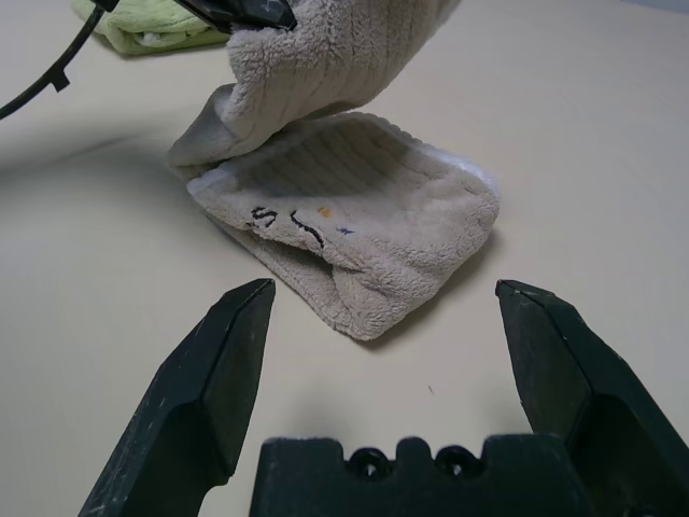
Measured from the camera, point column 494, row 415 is 16 cm away.
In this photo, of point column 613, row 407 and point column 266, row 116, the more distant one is point column 266, row 116.
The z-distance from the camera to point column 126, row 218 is 23 cm.
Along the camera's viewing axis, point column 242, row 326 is 10 cm out.
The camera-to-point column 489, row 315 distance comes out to 19 cm.
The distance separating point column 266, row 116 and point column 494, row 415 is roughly 16 cm.
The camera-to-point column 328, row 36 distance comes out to 17 cm.
